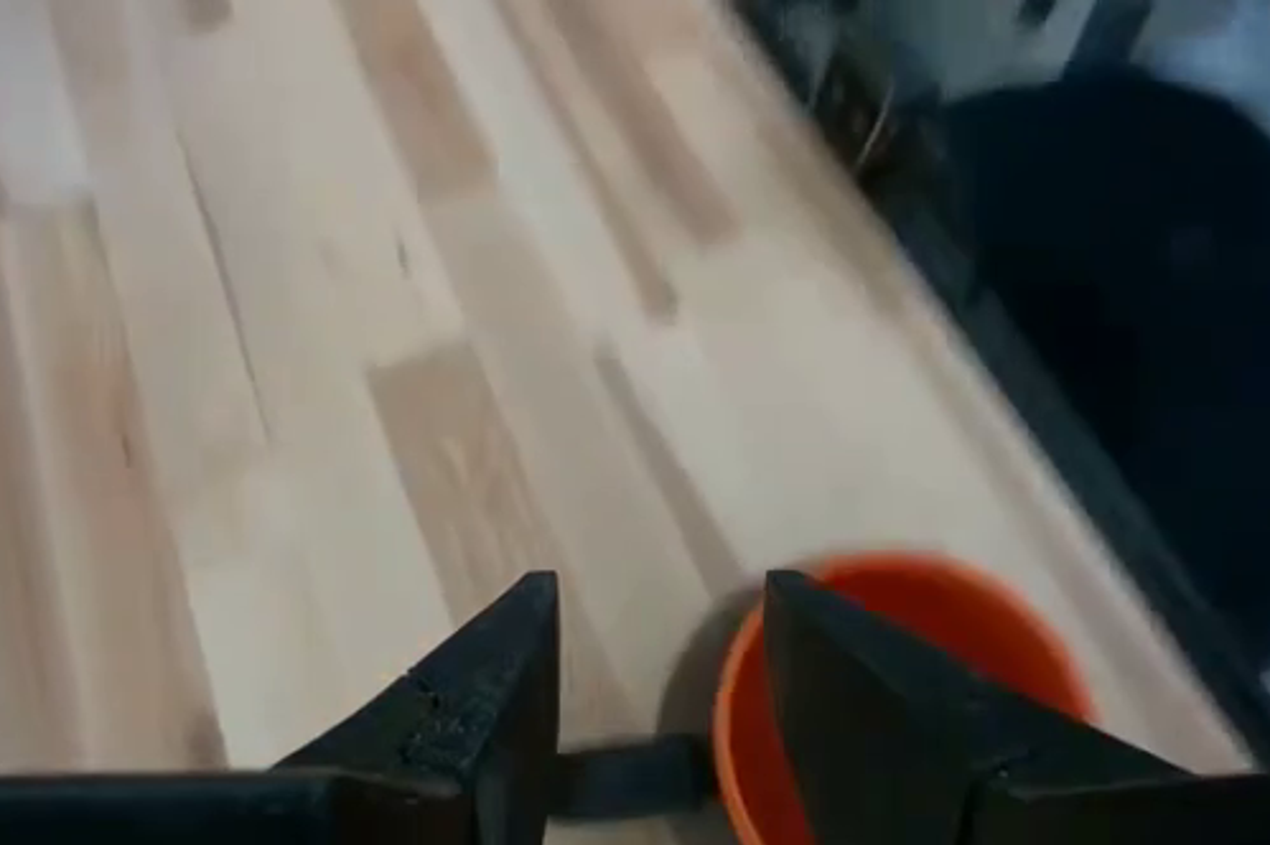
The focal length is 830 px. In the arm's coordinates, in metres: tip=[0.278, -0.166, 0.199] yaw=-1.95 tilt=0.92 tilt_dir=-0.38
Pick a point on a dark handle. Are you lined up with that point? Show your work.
Dark handle: at (624, 775)
Going straight down, the gripper lands at: (619, 838)
Gap right in the picture ~ 0.002 m
Gap up in the picture ~ 0.018 m
Picture right, in the arm's axes = (cos(yaw), sin(yaw)) = (cos(-1.95), sin(-1.95)) = (-0.370, -0.929)
Picture up, in the arm's axes = (-sin(yaw), cos(yaw)) = (0.929, -0.370)
Move = gap right * picture right + gap up * picture up = 0.002 * (-0.370, -0.929) + 0.018 * (0.929, -0.370) = (0.016, -0.009) m
Goal = tip + move = (0.278, -0.166) + (0.016, -0.009) = (0.294, -0.175) m
Length of the move = sqrt(0.016**2 + (-0.009)**2) = 0.018 m
Lined up (within 0.02 m)? 0.018 < 0.02, so yes
